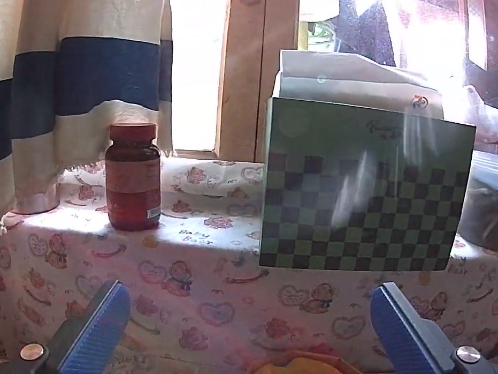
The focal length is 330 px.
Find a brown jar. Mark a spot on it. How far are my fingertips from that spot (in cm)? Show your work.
Where the fingertips would meet: pixel (246, 279), depth ≈ 13.1 cm
Brown jar: pixel (131, 158), depth ≈ 29.4 cm
Forward = object depth - fingertip depth = 29.4 - 13.1 = 16.3 cm
Right of the fingertips ≈ -10.8 cm
Down from the fingertips ≈ -6.8 cm
Straight-line distance = sqrt(forward^2 + right^2 + down^2) = sqrt(16.3^2 + (-10.8)^2 + (-6.8)^2) = 20.7 cm
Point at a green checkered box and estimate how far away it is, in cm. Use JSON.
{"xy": [363, 189], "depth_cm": 24.0}
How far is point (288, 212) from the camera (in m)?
0.249
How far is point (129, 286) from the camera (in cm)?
29.9
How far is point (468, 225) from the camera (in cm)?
32.9
